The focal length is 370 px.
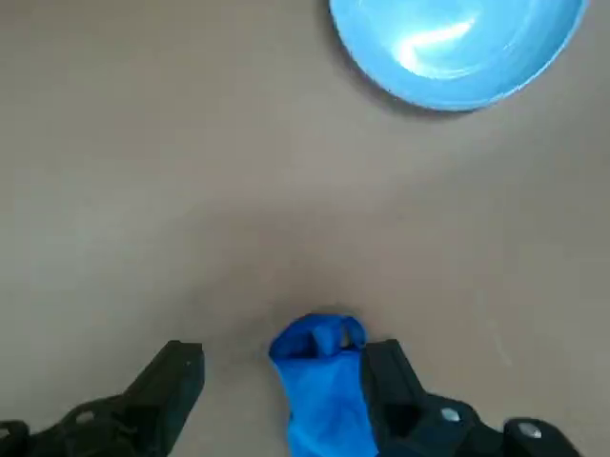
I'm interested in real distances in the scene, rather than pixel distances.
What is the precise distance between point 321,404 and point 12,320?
11.42 inches

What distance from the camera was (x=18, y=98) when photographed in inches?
11.93

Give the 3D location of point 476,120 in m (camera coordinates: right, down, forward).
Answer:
(0.144, -0.096, 0.313)

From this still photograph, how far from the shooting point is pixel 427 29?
0.974 ft

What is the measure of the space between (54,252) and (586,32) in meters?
0.492

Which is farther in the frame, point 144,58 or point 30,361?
point 30,361

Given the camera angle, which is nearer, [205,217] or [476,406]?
[205,217]

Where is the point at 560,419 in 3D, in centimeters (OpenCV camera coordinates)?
(25.2, 18.6, 36.4)

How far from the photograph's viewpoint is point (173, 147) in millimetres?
312

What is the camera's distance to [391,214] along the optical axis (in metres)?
0.325

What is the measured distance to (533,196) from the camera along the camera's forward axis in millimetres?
325

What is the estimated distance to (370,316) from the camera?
13.42 inches

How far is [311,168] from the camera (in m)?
0.317

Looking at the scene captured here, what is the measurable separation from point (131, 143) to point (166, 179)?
0.042 metres

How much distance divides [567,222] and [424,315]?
0.503ft

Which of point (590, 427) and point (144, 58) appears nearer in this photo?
point (144, 58)

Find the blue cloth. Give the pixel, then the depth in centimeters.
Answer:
(322, 385), 29.9 centimeters

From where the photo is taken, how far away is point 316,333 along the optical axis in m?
0.310
